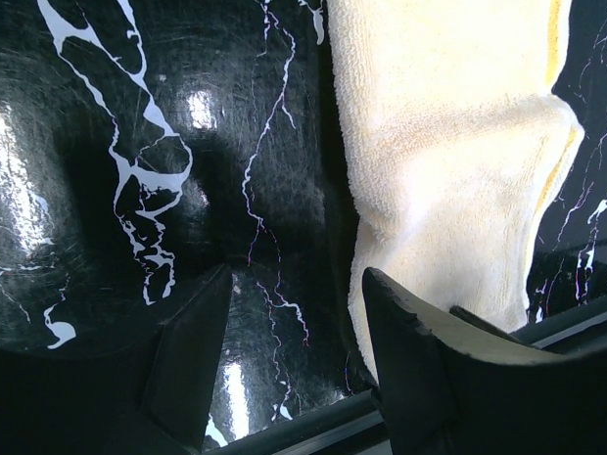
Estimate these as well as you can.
**Measure the straight-line distance from point (260, 8) to point (397, 398).
A) 28 millimetres B) 131 millimetres C) 47 millimetres D) 78 millimetres**
B

**How far is point (118, 264) beyond point (475, 356) as seen from the camera?
A) 46 millimetres B) 68 millimetres**
B

**What's the range from the camera to point (219, 269)?
A) 142 millimetres B) 65 millimetres**
A

**Q: distance between point (118, 264) and point (72, 109)?
A) 111 millimetres B) 233 millimetres C) 53 millimetres**
C

**Between point (477, 168) and point (397, 398), which is further from where the shot was taken?
A) point (477, 168) B) point (397, 398)**
A

